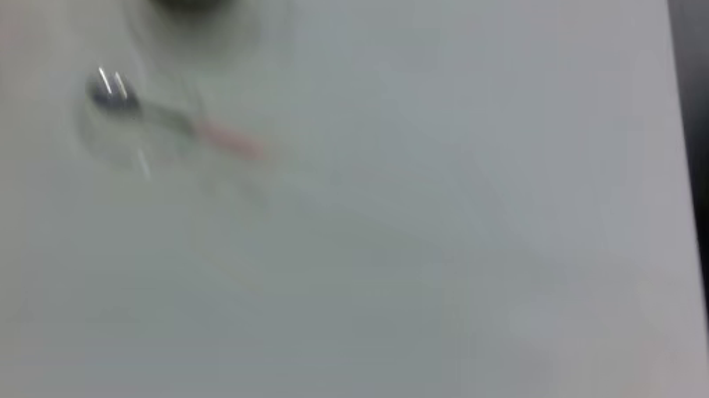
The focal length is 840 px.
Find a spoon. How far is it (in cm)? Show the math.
Position in the image: (110, 91)
Edges: (89, 81), (239, 156)
Span in pixels = √((239 − 89)² + (156 − 81)²) = 168 px
Physical span ≈ 12.1 cm
Distance = focal length × physical span / span in pixels = 840 × 12.1 / 168 = 60.5 cm
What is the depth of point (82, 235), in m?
0.538
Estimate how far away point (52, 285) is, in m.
0.520
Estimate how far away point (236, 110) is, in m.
0.595
